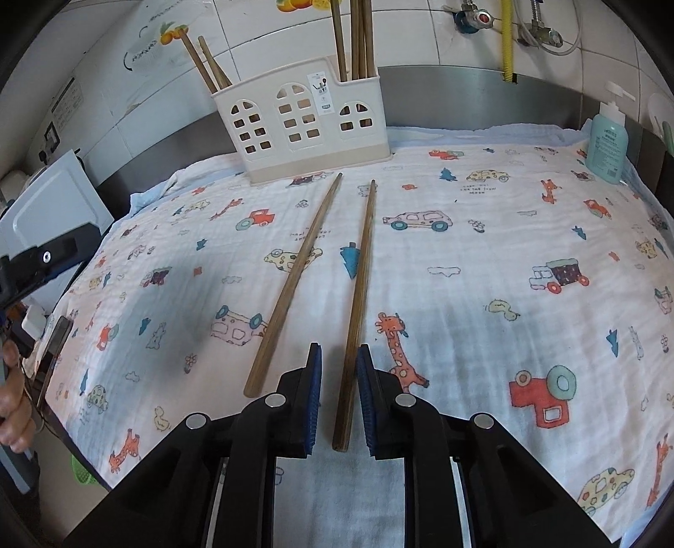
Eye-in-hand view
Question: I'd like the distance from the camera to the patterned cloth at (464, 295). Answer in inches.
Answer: 5.7 inches

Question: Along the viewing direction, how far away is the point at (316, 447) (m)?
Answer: 0.109 meters

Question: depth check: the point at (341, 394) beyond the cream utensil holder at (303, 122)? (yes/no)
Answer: No

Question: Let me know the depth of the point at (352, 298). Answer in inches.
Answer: 6.4 inches

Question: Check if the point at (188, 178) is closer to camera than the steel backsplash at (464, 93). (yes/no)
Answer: No

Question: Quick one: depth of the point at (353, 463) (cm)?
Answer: 10.0 centimeters

